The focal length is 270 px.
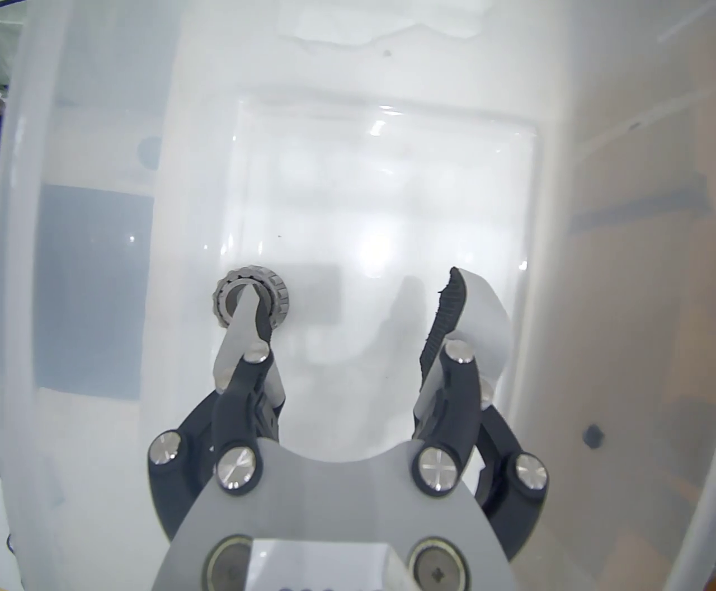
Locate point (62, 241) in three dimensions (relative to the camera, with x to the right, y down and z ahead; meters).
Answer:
(-0.169, -0.027, 0.148)

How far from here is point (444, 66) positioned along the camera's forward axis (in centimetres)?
14.2

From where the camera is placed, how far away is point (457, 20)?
0.141m

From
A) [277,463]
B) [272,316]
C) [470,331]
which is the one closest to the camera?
[277,463]

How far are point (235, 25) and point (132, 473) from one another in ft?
0.893

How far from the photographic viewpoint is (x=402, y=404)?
0.494ft

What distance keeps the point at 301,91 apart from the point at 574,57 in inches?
6.42

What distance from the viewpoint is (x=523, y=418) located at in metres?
0.144

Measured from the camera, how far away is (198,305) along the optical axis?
0.148 m

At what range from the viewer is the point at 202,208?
0.146 m

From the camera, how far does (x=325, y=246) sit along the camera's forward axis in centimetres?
14.7

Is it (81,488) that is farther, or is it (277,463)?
(81,488)

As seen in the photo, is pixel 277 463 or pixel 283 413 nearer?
pixel 277 463

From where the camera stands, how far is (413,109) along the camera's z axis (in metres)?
0.144

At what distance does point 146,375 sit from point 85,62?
0.194 m

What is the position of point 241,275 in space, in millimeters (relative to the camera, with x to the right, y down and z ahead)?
(-54, -6, 133)

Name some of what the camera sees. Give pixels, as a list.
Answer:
- small toothed bearing ring [279,299]

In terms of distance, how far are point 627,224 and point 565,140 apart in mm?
64
